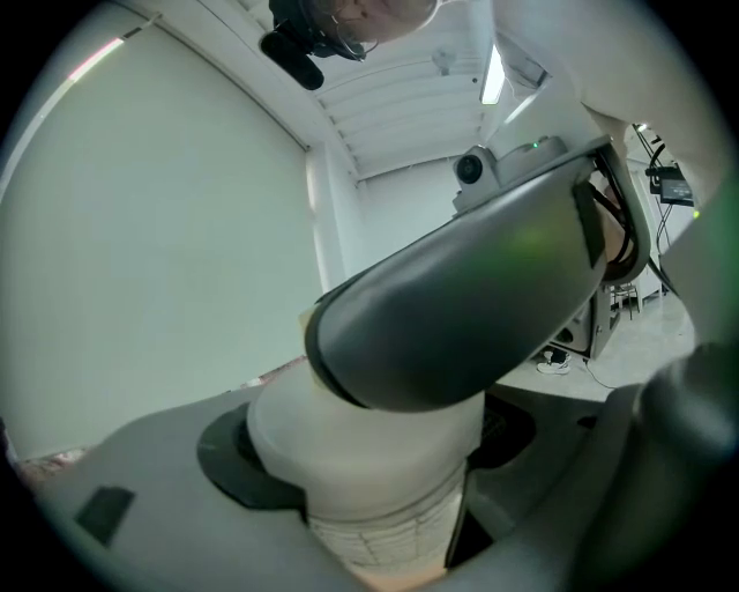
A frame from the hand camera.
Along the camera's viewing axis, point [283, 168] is 49.9 in out.
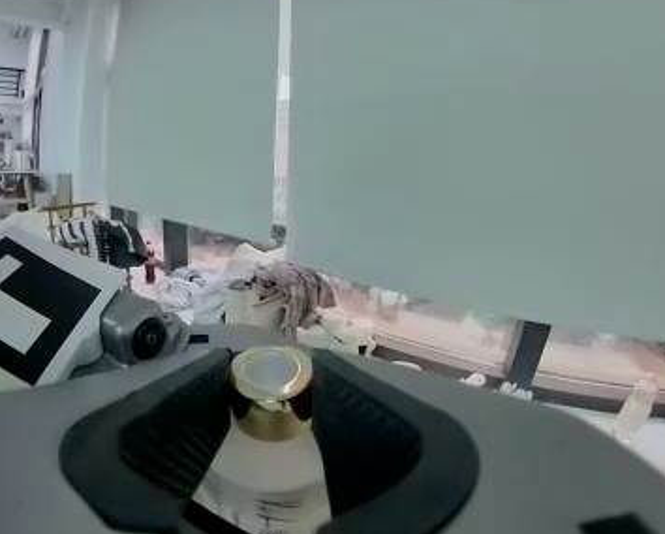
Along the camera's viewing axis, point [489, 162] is 29.7 in out.
